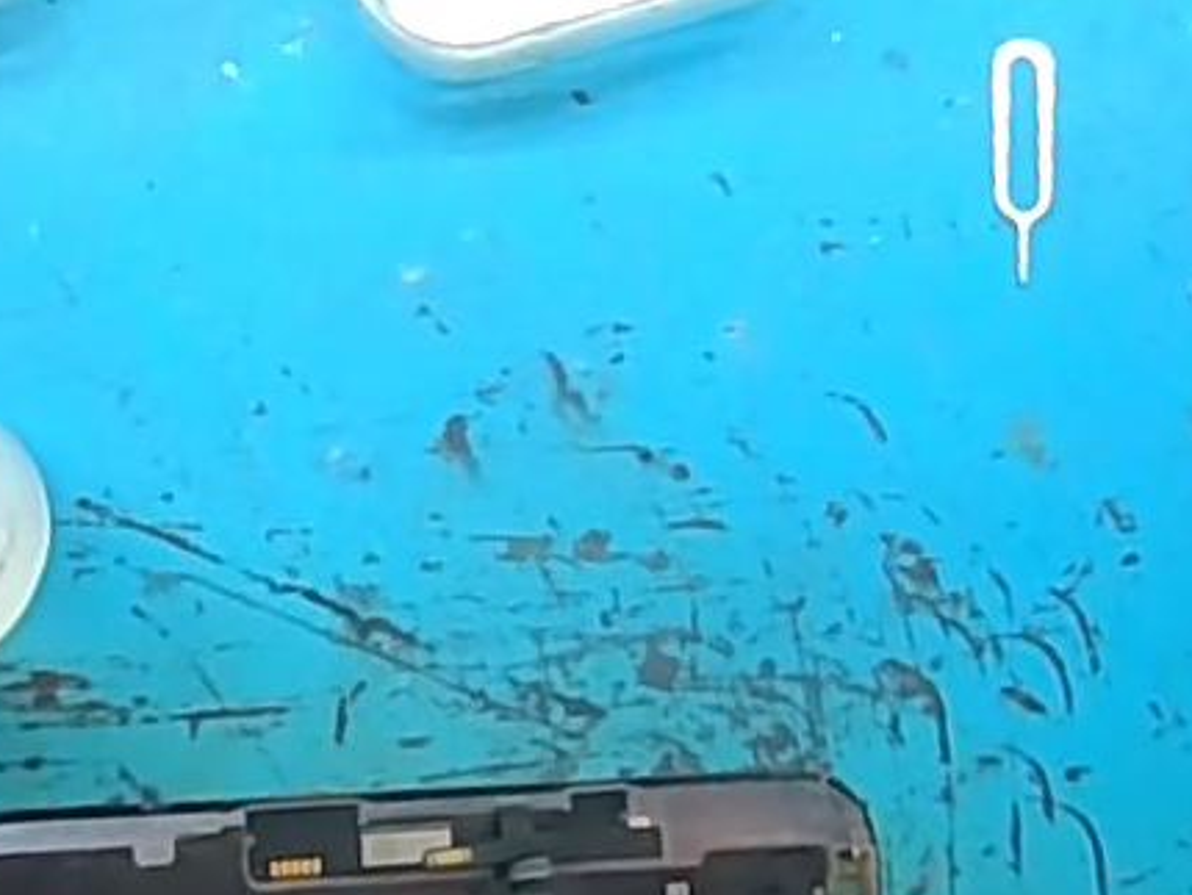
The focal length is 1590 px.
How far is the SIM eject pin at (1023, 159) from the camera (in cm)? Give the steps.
Endpoints: (1023, 37), (1023, 281)
True size ≈ 3.3 cm
Size in pixels = 281 − 37 = 244 px
Depth = focal length × true size ÷ size in pixels = 1590 × 3.3 ÷ 244 = 21.5 cm
